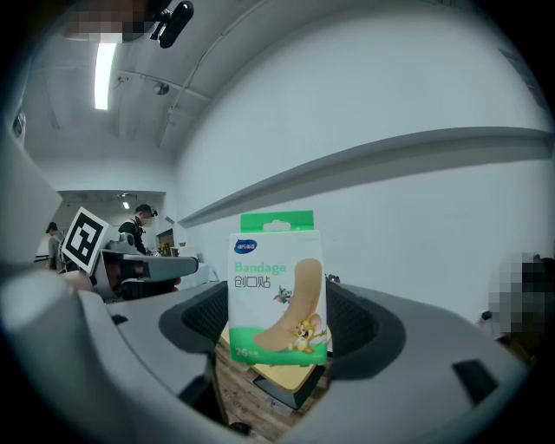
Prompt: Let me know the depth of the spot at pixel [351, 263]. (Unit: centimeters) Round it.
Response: Around 68 centimeters.

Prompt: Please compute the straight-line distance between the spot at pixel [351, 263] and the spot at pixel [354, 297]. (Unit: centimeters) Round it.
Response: Around 77 centimeters.

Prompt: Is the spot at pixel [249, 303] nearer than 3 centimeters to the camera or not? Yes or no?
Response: No.

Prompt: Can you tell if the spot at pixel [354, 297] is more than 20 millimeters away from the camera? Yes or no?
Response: Yes.

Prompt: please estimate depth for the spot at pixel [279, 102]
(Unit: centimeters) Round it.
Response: Around 76 centimeters.

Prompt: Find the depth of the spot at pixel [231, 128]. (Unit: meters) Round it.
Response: Around 1.09 meters.

